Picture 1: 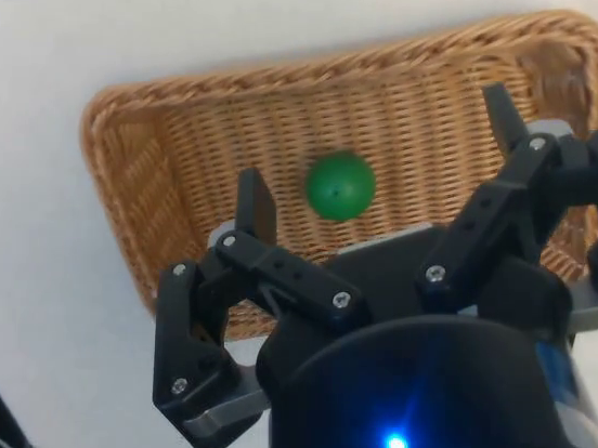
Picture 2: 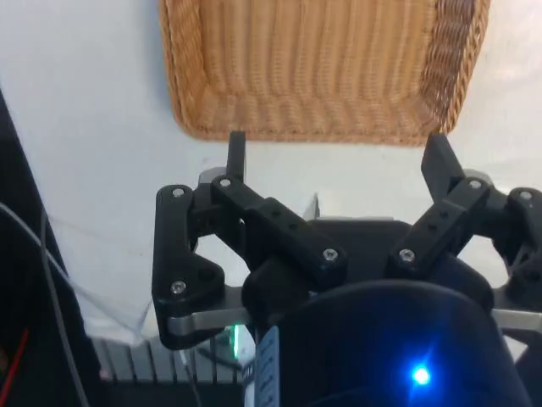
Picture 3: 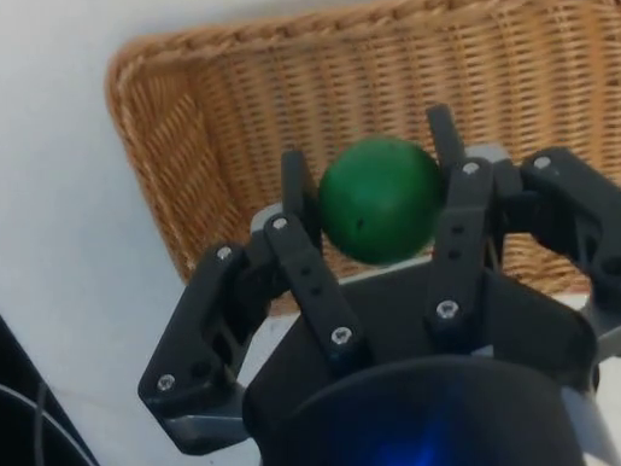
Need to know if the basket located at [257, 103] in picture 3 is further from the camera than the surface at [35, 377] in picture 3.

no

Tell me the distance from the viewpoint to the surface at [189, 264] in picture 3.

The camera is 44.7 cm from the surface at [189, 264] in picture 3.

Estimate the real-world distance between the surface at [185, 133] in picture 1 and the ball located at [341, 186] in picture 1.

Roughly 10.9 cm.

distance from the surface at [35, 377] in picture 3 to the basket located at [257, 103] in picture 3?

Looks like 42.4 cm.

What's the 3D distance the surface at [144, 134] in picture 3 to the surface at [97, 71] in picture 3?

Estimated: 7.3 cm.

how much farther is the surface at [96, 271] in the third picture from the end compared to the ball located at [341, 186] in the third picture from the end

11.2 cm farther.

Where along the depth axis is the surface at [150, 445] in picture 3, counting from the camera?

The camera is 70.0 cm from the surface at [150, 445] in picture 3.

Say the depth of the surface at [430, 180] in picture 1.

The camera is 44.0 cm from the surface at [430, 180] in picture 1.

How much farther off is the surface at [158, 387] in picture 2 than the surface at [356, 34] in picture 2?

It's 54.4 cm farther away.

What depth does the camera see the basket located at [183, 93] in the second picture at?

That's 52.3 cm.

